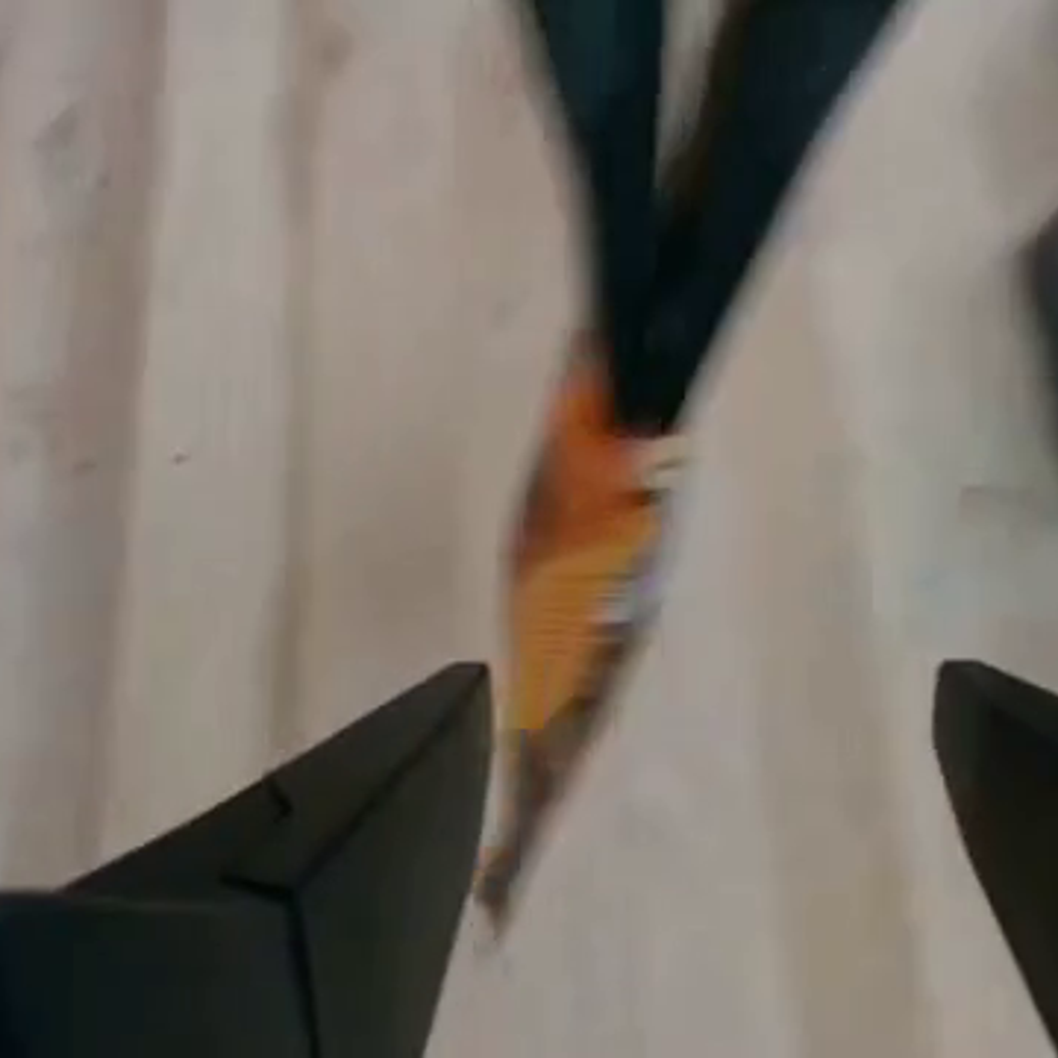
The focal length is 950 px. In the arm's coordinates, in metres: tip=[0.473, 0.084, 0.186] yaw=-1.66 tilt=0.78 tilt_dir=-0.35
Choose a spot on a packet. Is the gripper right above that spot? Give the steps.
Packet: pixel (568, 601)
Spot straight below the gripper: (500, 827)
Gap right in the picture: about -0.013 m, after correcting for the viewing angle (in raw pixels, the point is right of the landing spot)
Gap up in the picture: about 0.018 m
Picture right, in the arm's axes = (cos(yaw), sin(yaw)) = (cos(-1.66), sin(-1.66)) = (-0.089, -0.996)
Picture up, in the arm's axes = (-sin(yaw), cos(yaw)) = (0.996, -0.089)
Move = gap right * picture right + gap up * picture up = -0.013 * (-0.089, -0.996) + 0.018 * (0.996, -0.089) = (0.019, 0.011) m
Target = tip + move = (0.473, 0.084) + (0.019, 0.011) = (0.492, 0.095) m
Length of the move = sqrt(0.019^2 + 0.011^2) = 0.022 m
Lined up (within 0.02 m)? 0.022 >= 0.02, so no
